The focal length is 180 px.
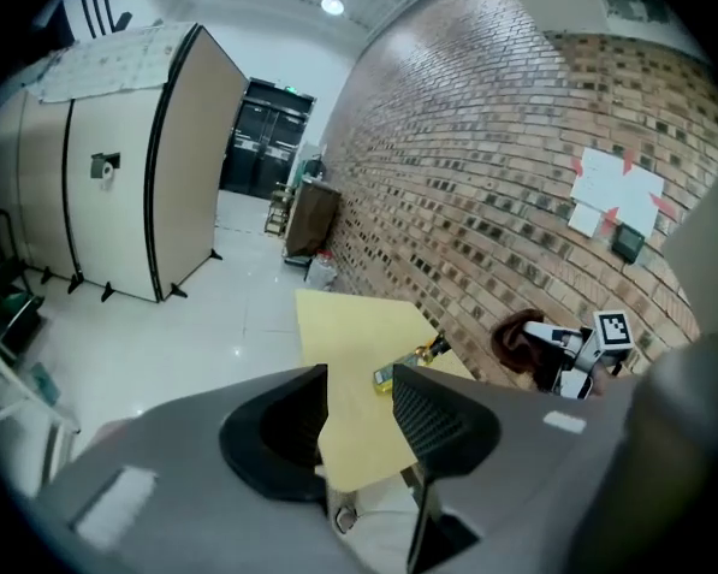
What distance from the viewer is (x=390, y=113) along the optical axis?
1.307 meters

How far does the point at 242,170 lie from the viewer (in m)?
3.644

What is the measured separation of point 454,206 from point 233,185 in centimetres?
527.1

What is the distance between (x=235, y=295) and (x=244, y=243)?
1171 millimetres

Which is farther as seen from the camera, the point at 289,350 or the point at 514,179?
the point at 289,350

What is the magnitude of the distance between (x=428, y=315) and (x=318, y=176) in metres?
2.716

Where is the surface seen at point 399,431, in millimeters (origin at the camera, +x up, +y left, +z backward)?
(-331, -93, -348)

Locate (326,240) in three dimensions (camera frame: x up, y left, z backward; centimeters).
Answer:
(61.6, 42.7, -230.2)

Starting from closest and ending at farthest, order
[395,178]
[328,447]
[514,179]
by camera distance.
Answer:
1. [328,447]
2. [514,179]
3. [395,178]

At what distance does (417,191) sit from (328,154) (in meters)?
2.962

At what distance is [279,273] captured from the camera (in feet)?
6.585

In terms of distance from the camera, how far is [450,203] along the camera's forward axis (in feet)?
2.572

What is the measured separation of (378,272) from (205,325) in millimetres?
1313

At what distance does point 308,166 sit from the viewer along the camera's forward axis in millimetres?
2627

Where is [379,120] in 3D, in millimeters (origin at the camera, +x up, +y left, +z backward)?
(1735, -216, -1470)

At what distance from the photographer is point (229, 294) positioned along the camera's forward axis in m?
1.411

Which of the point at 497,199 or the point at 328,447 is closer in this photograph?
the point at 328,447

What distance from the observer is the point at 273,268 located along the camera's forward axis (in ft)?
6.659

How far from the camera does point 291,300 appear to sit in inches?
67.58

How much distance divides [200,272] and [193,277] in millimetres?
107

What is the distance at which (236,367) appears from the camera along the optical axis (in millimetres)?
956

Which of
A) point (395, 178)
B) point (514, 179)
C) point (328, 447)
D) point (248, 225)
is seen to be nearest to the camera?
point (328, 447)

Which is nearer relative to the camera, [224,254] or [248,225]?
[224,254]
